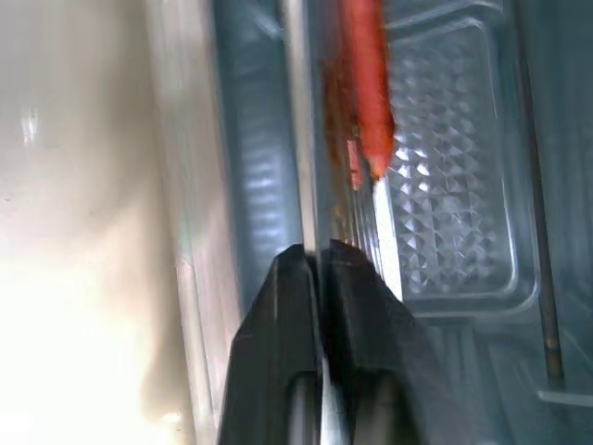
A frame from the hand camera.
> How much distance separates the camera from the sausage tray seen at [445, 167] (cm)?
Close to 24.8 centimeters.
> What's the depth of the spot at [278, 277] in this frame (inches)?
Looks like 2.9 inches.
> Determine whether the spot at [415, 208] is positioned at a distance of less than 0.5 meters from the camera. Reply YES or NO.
YES
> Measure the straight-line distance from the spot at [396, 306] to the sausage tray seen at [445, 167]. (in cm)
Roughly 20.7 centimeters.
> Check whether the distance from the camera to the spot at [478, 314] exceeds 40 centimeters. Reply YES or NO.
NO
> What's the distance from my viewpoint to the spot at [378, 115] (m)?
It's roughly 0.142 meters from the lens.
